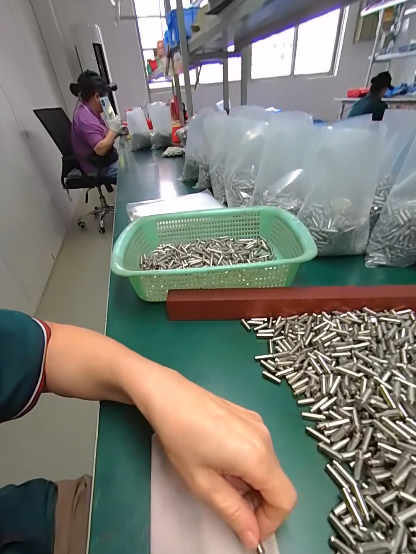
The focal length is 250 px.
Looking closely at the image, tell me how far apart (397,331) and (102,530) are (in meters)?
0.341

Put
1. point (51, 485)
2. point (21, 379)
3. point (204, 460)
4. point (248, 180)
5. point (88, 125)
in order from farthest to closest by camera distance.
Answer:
point (88, 125) > point (248, 180) > point (51, 485) > point (21, 379) > point (204, 460)

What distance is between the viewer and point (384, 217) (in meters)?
0.447

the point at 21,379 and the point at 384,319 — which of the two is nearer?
the point at 21,379

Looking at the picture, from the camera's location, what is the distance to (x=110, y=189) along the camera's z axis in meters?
2.353

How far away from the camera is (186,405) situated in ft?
0.595

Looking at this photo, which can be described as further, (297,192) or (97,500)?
(297,192)

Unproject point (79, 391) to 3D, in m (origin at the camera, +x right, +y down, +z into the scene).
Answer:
(-0.131, 0.117, 0.258)

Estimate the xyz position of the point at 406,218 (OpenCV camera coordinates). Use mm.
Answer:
(326, -96, 415)

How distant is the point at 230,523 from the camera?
16.4 centimetres

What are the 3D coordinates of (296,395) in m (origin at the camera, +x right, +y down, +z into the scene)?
(0.092, 0.124, 0.264)

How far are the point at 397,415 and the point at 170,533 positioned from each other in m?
0.203

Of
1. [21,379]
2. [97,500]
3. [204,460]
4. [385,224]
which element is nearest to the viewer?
[204,460]

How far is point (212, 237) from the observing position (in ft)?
1.741

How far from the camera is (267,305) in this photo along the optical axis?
35.0cm

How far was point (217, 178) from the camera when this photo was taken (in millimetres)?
761

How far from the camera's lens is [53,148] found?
1904 millimetres

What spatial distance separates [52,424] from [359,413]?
1.730 ft

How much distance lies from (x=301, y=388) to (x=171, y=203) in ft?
1.925

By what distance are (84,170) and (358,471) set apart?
8.070 feet

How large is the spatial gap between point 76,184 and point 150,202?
1958mm

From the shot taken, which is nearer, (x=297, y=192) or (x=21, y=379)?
(x=21, y=379)

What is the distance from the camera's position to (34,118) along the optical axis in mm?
1718
